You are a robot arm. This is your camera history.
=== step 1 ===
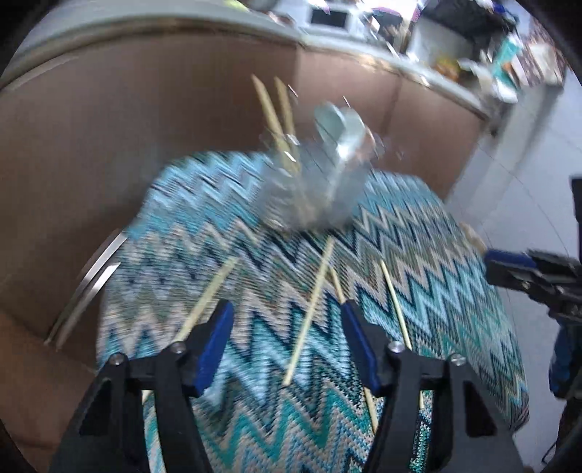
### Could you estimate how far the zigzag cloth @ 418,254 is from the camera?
31.0 centimetres.

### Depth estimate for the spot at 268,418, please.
14.9 centimetres.

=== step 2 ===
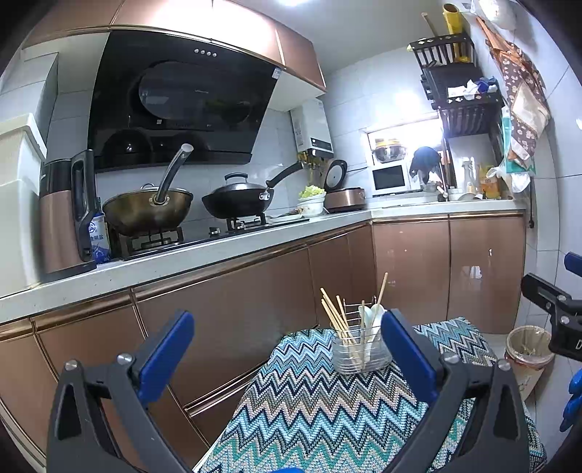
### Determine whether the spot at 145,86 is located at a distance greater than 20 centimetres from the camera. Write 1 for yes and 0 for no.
1

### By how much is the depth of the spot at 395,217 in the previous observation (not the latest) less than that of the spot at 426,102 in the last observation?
83.9 centimetres.

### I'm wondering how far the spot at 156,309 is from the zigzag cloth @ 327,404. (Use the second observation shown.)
40.6 centimetres.

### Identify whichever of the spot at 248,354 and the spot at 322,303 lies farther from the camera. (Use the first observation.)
The spot at 322,303.

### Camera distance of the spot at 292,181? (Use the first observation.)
24.0 centimetres.

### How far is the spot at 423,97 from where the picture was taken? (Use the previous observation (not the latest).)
67.4 centimetres.

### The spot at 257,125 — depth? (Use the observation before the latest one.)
68.8 centimetres.

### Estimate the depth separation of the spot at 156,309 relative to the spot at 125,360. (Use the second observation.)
33.3 centimetres.

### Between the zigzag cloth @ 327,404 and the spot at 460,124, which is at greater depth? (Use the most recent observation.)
The spot at 460,124.

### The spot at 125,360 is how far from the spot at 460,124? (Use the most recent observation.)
162.8 centimetres.

